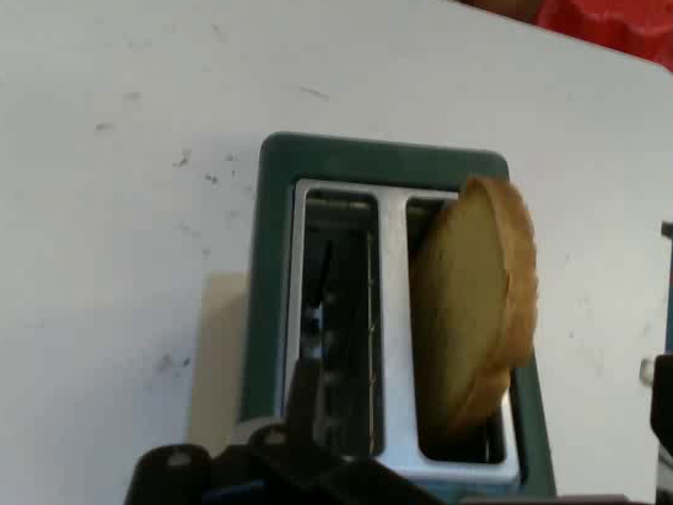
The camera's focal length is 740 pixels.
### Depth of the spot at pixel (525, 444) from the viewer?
29.0 centimetres

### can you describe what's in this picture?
a dark green toaster with a silvery top sits on a scuffed white surface, seen from above. a slice of bread sticks up out of the right slot, and the left slot has no bread in it. dark gripper parts show along the bottom, and there's something red in the top right corner.

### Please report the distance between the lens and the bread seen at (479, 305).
29.3 centimetres

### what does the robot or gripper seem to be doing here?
it seems to be putting bread into a toaster or taking it out.

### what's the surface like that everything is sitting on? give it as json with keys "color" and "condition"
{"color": "white", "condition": "scuffed with dark marks"}

